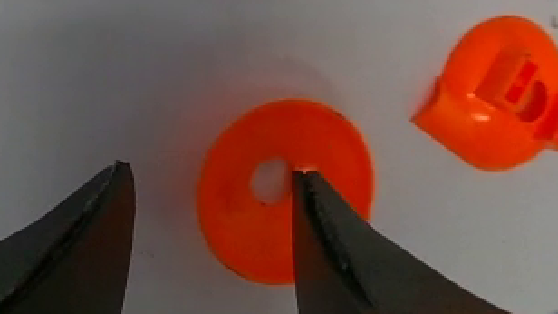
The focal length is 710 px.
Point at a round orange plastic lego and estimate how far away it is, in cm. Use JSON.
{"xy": [247, 227], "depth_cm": 18.2}
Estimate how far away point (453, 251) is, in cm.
21.9
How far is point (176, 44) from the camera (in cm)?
18.0
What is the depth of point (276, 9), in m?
0.187
